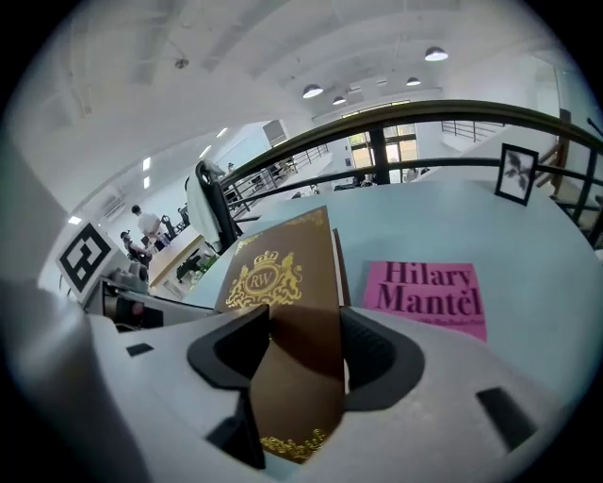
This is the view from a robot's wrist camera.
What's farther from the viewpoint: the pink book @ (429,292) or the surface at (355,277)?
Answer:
The surface at (355,277).
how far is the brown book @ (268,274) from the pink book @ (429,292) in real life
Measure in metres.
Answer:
0.20 m.
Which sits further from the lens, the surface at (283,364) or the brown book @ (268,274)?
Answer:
The brown book @ (268,274).
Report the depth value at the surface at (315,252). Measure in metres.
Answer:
0.13 m.
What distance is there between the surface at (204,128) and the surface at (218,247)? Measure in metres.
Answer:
3.19 m.
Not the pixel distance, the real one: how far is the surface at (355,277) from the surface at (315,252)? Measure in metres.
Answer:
0.15 m.
